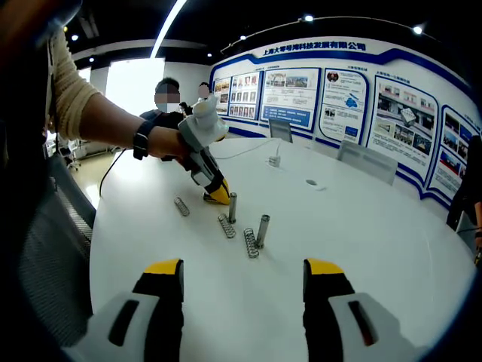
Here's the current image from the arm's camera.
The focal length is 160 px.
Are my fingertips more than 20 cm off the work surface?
no

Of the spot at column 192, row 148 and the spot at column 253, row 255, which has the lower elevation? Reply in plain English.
Of the spot at column 192, row 148 and the spot at column 253, row 255, the spot at column 253, row 255 is lower.

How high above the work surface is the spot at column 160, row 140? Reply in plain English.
Relative to the work surface, the height of the spot at column 160, row 140 is 13.5 cm.

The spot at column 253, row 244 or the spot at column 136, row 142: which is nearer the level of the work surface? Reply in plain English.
The one that's lower is the spot at column 253, row 244.

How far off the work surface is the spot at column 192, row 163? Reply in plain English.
The spot at column 192, row 163 is 9.6 cm above the work surface.

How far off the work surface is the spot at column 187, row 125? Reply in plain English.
Relative to the work surface, the height of the spot at column 187, row 125 is 16.0 cm.

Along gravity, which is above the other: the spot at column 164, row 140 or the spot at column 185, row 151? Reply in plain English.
Of the spot at column 164, row 140 and the spot at column 185, row 151, the spot at column 164, row 140 is higher.

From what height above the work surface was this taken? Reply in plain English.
The lens's height over the work surface is 18.3 cm.

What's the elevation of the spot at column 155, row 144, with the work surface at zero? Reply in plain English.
The spot at column 155, row 144 is 12.9 cm above the work surface.

